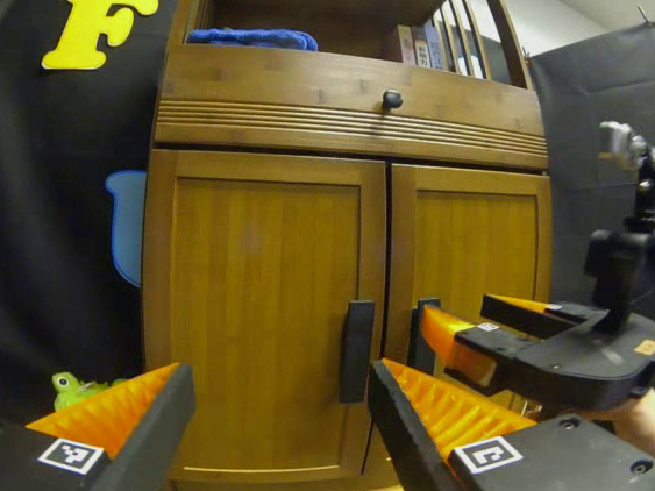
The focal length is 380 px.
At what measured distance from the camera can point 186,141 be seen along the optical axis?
379 mm

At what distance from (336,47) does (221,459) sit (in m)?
0.97

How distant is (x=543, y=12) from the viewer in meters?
1.54

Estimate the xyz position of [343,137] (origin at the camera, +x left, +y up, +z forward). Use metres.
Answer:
(-0.021, 0.143, 0.423)

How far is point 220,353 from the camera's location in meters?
0.41

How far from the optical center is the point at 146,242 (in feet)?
1.20

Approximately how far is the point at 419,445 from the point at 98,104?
3.031ft

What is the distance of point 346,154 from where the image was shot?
1.412 ft

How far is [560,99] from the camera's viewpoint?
110.6cm

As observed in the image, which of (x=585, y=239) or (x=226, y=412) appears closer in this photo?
(x=226, y=412)

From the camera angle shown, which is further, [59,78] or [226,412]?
[59,78]

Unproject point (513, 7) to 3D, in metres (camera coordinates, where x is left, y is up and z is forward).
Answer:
(-1.098, 1.397, 1.462)

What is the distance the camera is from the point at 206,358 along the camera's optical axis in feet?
1.32

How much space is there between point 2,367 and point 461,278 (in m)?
1.03

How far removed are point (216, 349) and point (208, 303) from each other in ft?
0.21

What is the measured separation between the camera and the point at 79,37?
63.9 cm

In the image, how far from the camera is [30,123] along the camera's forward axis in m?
0.62

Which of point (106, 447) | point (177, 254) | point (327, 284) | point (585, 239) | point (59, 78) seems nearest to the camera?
point (106, 447)

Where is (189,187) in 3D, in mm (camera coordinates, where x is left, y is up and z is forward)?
(152, 70, 385)

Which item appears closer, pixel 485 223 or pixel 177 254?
pixel 177 254

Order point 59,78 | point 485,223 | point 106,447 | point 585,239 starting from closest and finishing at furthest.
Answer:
point 106,447 → point 485,223 → point 59,78 → point 585,239

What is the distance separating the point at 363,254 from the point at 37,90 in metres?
0.86

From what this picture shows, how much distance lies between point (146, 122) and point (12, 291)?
0.57 metres
